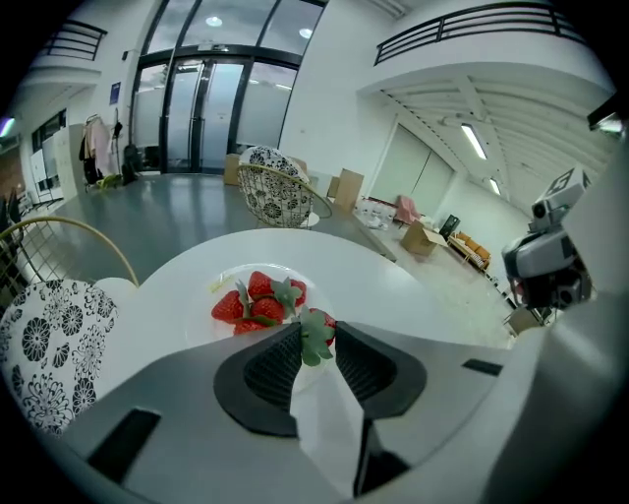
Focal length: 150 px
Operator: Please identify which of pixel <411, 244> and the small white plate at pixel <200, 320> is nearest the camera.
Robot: The small white plate at pixel <200, 320>.
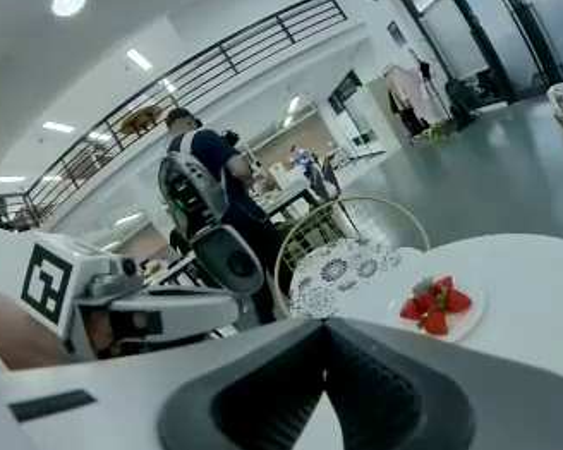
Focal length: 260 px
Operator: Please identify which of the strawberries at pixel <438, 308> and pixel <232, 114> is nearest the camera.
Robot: The strawberries at pixel <438, 308>.
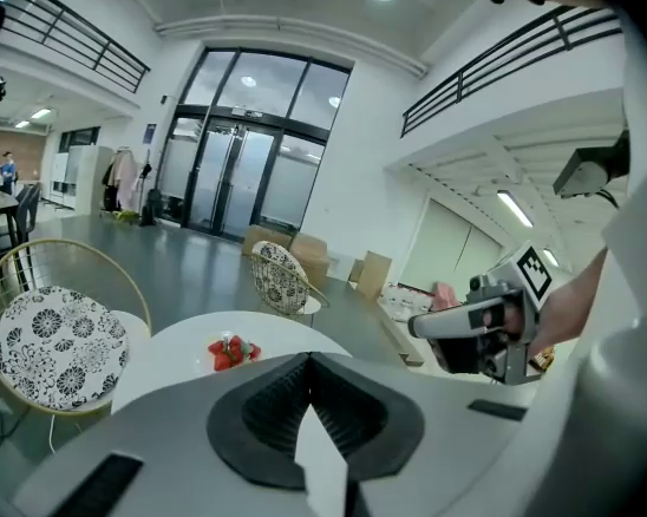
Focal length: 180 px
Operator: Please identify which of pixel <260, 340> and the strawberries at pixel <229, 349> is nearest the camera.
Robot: The strawberries at pixel <229, 349>.
